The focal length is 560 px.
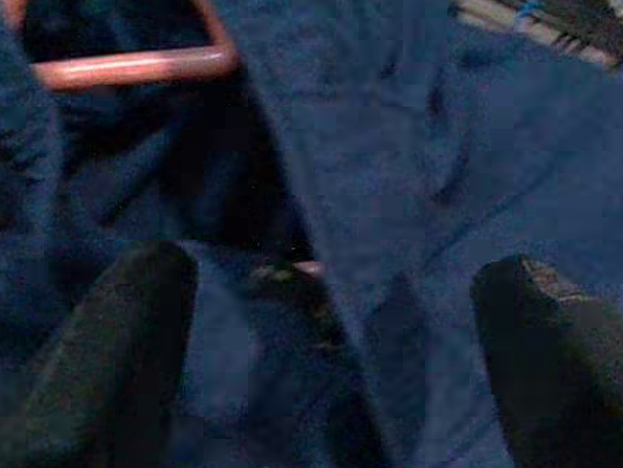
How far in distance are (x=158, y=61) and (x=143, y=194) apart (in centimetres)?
5.1

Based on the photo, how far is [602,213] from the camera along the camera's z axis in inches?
6.36

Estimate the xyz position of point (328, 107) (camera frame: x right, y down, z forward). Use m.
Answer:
(0.004, -0.027, 0.122)

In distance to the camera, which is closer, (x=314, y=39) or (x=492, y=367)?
(x=492, y=367)

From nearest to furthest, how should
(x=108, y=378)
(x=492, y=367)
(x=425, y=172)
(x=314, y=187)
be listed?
(x=108, y=378)
(x=492, y=367)
(x=314, y=187)
(x=425, y=172)

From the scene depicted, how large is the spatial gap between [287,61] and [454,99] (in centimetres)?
5.6

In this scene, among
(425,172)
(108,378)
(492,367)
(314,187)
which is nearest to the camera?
(108,378)

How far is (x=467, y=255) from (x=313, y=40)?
66mm

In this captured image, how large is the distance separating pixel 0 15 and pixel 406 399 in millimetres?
114

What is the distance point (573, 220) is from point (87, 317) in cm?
13.6

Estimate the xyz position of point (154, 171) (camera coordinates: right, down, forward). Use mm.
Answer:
(-45, -18, 160)

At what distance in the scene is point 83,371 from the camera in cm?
6.0

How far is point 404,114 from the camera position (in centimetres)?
13.9

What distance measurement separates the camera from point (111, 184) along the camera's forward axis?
0.154 metres

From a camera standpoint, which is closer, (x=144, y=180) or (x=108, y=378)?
(x=108, y=378)

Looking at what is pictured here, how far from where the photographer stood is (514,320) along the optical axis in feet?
0.269

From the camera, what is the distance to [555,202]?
0.160 metres

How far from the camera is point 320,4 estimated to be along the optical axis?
123 millimetres

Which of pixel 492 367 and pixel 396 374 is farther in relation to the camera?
pixel 396 374

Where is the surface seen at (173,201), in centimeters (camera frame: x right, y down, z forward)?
(-4.0, -0.9, 16.1)

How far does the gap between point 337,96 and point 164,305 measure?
6.5 cm

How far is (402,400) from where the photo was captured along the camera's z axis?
11.5cm

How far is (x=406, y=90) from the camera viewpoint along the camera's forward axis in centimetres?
14.1
